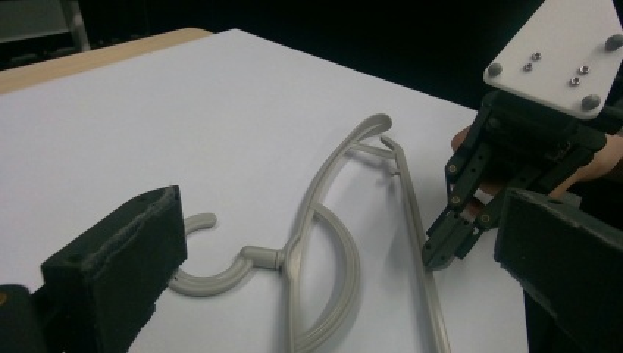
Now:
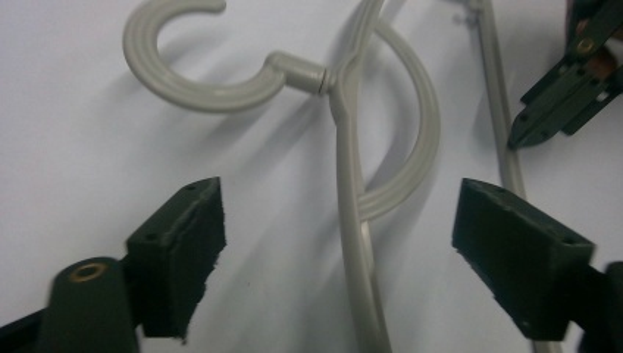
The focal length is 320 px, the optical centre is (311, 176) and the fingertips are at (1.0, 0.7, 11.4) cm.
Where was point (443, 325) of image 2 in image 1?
out of view
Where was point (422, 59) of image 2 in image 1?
[346, 224]
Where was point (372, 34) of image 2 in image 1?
[313, 215]
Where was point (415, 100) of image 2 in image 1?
[341, 258]
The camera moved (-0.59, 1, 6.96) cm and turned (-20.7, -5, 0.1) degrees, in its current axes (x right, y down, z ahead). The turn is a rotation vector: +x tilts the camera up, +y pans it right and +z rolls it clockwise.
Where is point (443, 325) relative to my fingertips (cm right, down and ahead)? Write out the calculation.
Same point in image 1: out of view, so can't triangulate
Estimated depth: about 12.9 cm
Right of the camera = (x - centre x) * depth / focal length = (443 - 311) * 12.9 / 320 = 5.3 cm
Down from the camera = (y - centre y) * depth / focal length = (325 - 176) * 12.9 / 320 = 6.0 cm
From the fingertips = (right, down, depth) - fingertips = (5.3, 6.0, 12.9) - (1.0, 0.7, 11.4) = (4.3, 5.3, 1.5) cm
Between the fingers? no
